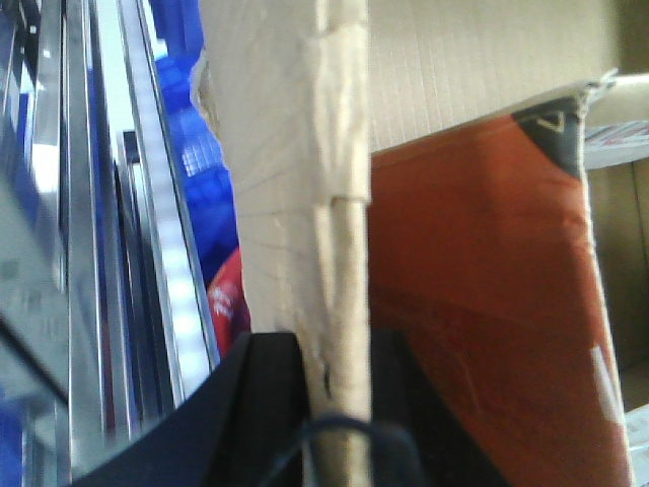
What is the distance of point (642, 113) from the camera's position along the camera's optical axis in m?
0.163

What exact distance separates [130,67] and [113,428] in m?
0.465

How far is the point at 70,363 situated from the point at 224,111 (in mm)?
282

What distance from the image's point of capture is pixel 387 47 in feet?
0.950

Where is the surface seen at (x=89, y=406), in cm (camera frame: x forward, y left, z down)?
(37.4, 16.5, 13.7)

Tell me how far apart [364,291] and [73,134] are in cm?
52.8

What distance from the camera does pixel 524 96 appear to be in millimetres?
309

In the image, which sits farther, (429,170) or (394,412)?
(429,170)

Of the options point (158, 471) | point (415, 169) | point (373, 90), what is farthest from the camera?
point (373, 90)

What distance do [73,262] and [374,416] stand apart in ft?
1.346

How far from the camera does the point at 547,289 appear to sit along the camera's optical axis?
5.15 inches

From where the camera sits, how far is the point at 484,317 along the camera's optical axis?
0.162 meters

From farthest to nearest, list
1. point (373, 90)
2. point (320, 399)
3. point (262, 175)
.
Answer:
point (373, 90) → point (262, 175) → point (320, 399)

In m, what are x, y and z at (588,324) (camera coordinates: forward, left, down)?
(0.125, -0.068, 0.025)

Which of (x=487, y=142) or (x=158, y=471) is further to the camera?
(x=487, y=142)

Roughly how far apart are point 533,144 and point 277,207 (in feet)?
0.215

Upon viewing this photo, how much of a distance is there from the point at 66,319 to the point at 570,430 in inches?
14.08

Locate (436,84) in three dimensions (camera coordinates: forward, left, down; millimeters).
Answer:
(294, -73, -80)

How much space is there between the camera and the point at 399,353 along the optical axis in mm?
88

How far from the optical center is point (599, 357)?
12.6 centimetres

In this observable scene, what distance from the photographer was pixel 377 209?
0.708 ft

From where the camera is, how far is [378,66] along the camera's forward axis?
0.288 meters

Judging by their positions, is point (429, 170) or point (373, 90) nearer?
point (429, 170)
